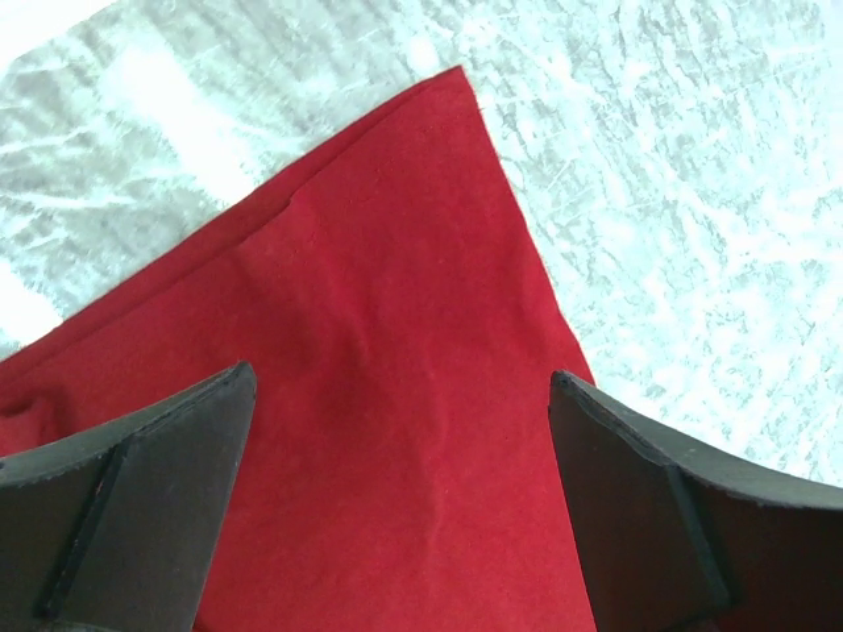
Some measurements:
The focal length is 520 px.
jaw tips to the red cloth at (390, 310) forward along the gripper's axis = 3.6 inches
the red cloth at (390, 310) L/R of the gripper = Left
